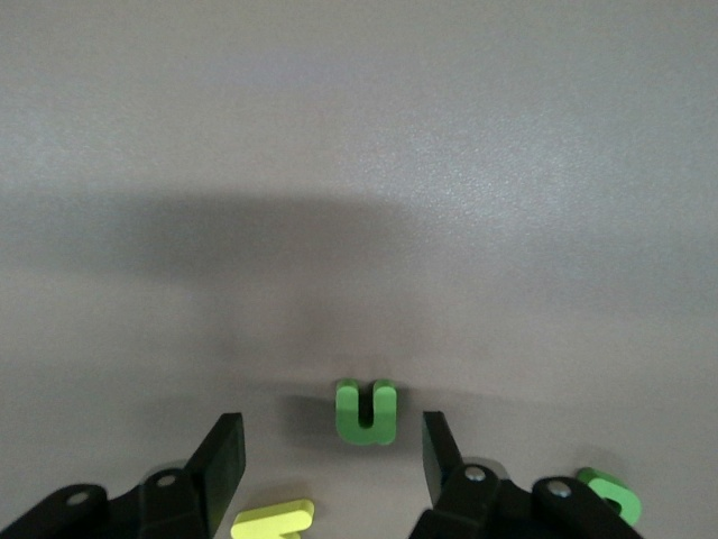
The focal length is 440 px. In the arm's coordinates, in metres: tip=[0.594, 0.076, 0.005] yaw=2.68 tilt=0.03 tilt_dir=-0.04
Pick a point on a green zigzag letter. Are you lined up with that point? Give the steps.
Green zigzag letter: at (357, 431)
Going straight down, the gripper lands at: (333, 426)
Gap right in the image ≈ 0.009 m
Gap up in the image ≈ -0.002 m
Image right, in the arm's axes = (cos(yaw), sin(yaw)) = (cos(2.68), sin(2.68)) = (-0.895, 0.445)
Image up, in the arm's axes = (-sin(yaw), cos(yaw)) = (-0.445, -0.895)
Move = gap right × image right + gap up × image up = 0.009 × (-0.895, 0.445) + (-0.002) × (-0.445, -0.895) = (-0.007, 0.006) m
Target = tip + move = (0.594, 0.076) + (-0.007, 0.006) = (0.587, 0.082) m
Length of the move = √((-0.007)² + 0.006²) = 0.009 m
Lined up (within 0.02 m)? 0.009 < 0.02, so yes
